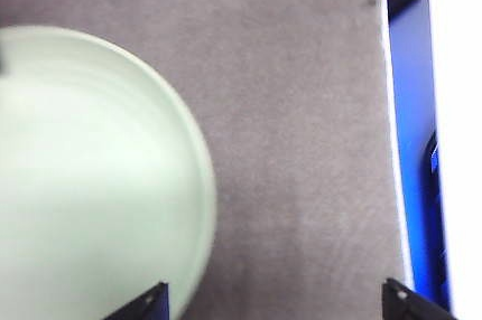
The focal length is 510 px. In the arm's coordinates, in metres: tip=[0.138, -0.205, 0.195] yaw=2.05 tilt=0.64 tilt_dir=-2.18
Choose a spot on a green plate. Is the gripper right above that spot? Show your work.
Green plate: at (64, 184)
Where the gripper would land: (379, 296)
Error right in the image ≈ -0.149 m
Error up in the image ≈ 0.062 m
Image right, in the arm's axes = (cos(yaw), sin(yaw)) = (cos(2.05), sin(2.05)) = (-0.461, 0.887)
Image up, in the arm's axes = (-sin(yaw), cos(yaw)) = (-0.887, -0.461)
Move = error right × image right + error up × image up = -0.149 × (-0.461, 0.887) + 0.062 × (-0.887, -0.461) = (0.014, -0.161) m
Target = tip + move = (0.138, -0.205) + (0.014, -0.161) = (0.152, -0.366) m
Distance to move = √(0.014² + (-0.161)²) = 0.162 m
Lined up (within 0.02 m)? 0.162 ≥ 0.02, so no
